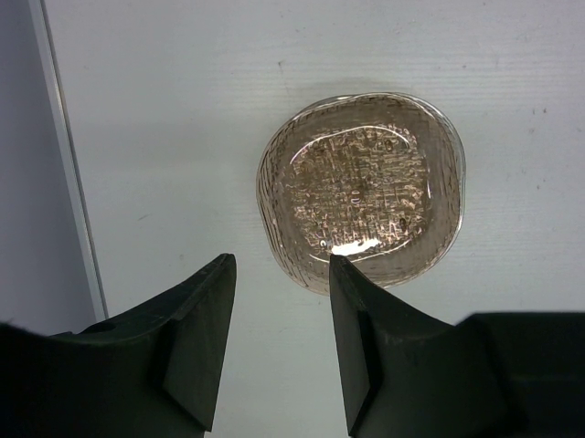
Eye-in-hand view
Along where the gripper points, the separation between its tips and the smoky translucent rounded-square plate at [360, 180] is 120 millimeters.
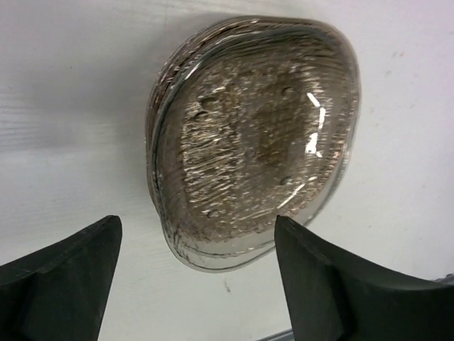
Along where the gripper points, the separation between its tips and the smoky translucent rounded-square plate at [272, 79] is 89 millimeters.
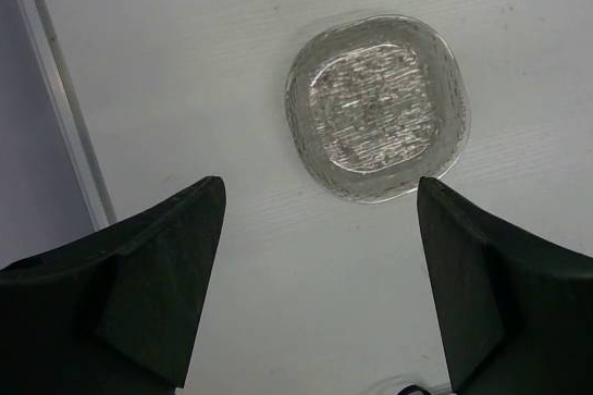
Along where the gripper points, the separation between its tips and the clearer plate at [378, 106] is 172 millimeters.
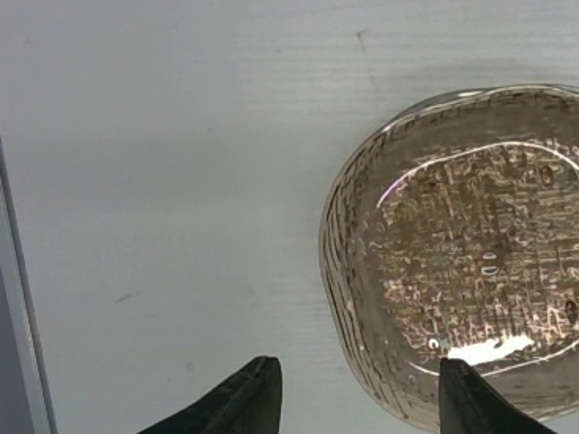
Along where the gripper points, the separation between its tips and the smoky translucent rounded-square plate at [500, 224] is 121 millimeters.
